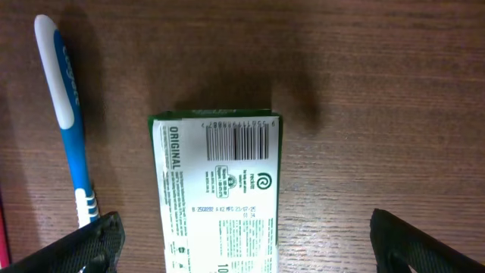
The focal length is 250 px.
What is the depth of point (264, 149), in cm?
10.4
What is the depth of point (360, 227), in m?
0.14
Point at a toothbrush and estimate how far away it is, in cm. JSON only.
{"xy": [56, 63], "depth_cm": 10.8}
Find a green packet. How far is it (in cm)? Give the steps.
Pixel: (217, 145)
Edge pixels: (158, 191), (277, 191)
Span in pixels = 277 - 158 = 119 px
True span ≈ 5.2 cm
Depth = focal length * true span / span in pixels = 250 * 5.2 / 119 = 10.9 cm
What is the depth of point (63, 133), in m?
0.12
